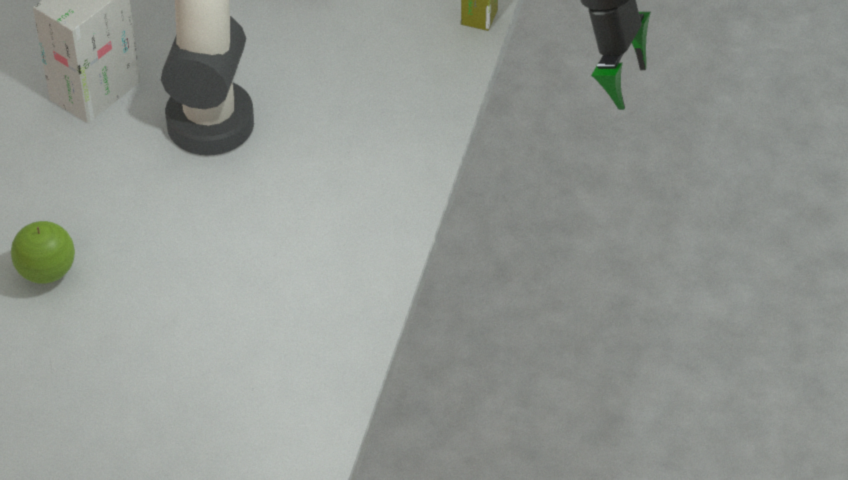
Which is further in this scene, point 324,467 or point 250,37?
point 250,37

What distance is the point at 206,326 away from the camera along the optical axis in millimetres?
2530

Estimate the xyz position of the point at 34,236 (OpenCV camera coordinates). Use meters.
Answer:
(-0.466, -0.004, 2.529)

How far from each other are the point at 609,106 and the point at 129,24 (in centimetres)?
139.7

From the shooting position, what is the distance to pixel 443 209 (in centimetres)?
265.4

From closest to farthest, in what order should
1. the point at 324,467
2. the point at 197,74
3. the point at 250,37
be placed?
the point at 324,467 < the point at 197,74 < the point at 250,37

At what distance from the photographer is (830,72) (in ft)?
13.035

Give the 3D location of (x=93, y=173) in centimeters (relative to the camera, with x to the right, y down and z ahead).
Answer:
(-42.1, -8.5, 269.2)

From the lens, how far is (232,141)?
2704 mm

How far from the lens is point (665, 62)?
13.087 ft

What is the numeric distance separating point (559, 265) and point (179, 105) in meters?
1.106

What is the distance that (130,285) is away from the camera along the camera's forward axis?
101.22 inches

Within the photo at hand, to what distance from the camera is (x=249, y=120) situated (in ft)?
8.900

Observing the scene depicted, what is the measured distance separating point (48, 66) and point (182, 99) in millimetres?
199

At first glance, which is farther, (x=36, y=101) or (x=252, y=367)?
(x=36, y=101)

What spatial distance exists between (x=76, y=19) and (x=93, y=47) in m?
0.053

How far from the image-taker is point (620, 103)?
2.509 metres

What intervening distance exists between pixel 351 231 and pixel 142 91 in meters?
0.373

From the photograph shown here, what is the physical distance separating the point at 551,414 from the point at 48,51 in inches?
45.10

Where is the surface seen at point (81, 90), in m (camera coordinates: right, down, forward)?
(-0.438, -0.191, 2.704)

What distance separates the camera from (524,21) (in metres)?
4.061

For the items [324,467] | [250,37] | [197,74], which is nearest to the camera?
[324,467]
